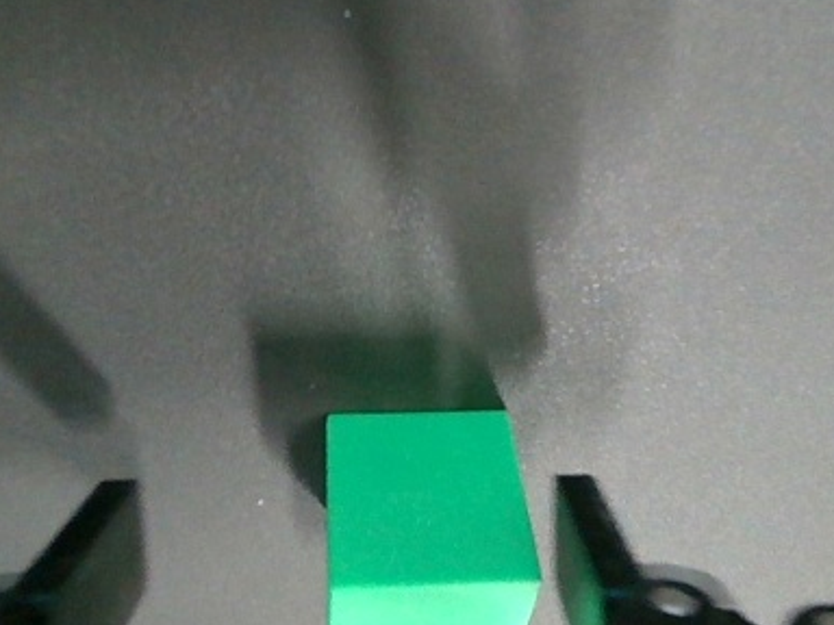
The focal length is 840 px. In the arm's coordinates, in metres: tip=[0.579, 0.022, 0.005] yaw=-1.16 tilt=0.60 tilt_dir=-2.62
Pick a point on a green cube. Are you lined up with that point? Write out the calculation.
Green cube: at (433, 552)
Spot straight below the gripper: (351, 544)
Offset right in the picture ≈ 0.015 m
Offset up in the picture ≈ 0.021 m
Picture right, in the arm's axes = (cos(yaw), sin(yaw)) = (cos(-1.16), sin(-1.16)) = (0.399, -0.917)
Picture up, in the arm's axes = (-sin(yaw), cos(yaw)) = (0.917, 0.399)
Move = offset right × picture right + offset up × picture up = 0.015 × (0.399, -0.917) + 0.021 × (0.917, 0.399) = (0.025, -0.005) m
New position = tip + move = (0.579, 0.022) + (0.025, -0.005) = (0.604, 0.017) m
Length of the move = √(0.025² + (-0.005)²) = 0.025 m
Lined up (within 0.02 m)? 0.025 ≥ 0.02, so no
